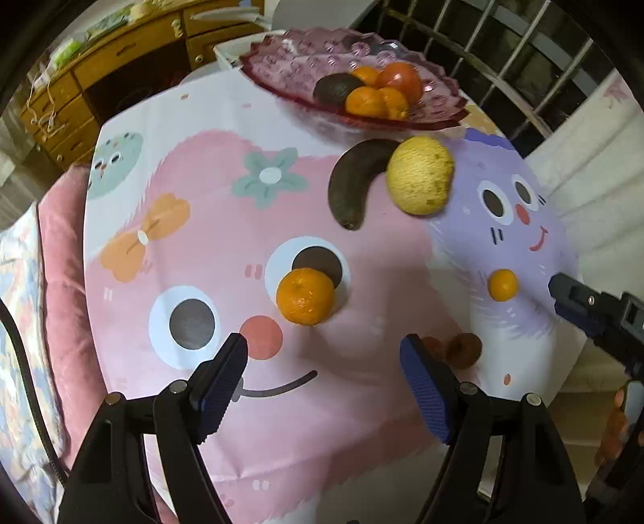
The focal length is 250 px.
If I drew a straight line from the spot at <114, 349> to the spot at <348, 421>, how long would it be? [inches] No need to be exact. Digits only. 8
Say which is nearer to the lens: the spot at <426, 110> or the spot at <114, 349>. spot at <114, 349>
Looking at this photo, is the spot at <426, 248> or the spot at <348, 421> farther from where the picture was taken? spot at <426, 248>
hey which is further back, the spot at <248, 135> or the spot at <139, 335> spot at <248, 135>
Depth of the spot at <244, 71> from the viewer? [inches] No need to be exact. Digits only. 7
